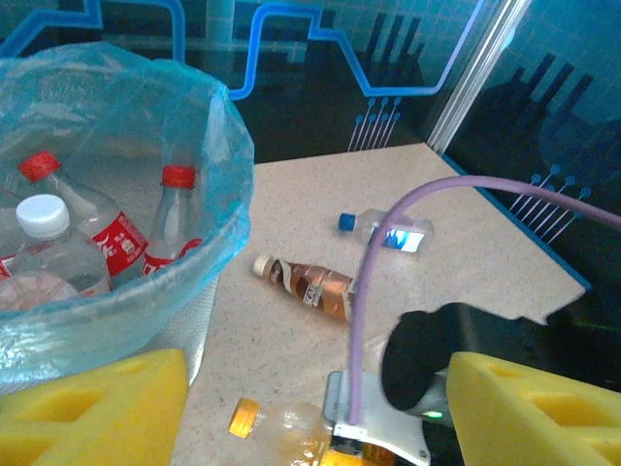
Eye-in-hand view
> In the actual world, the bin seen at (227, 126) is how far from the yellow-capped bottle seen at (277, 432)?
Approximately 33.2 centimeters
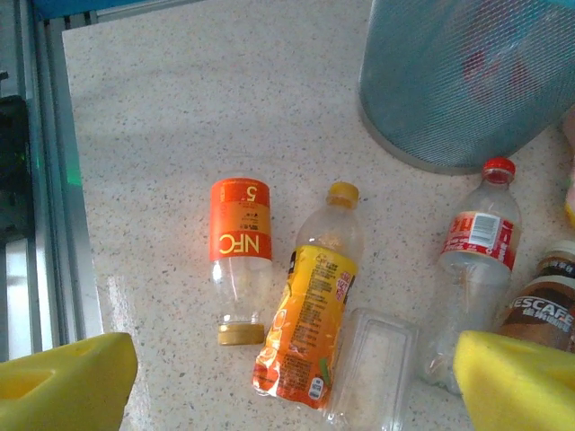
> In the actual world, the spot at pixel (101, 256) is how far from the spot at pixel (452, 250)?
Approximately 34.5 centimeters
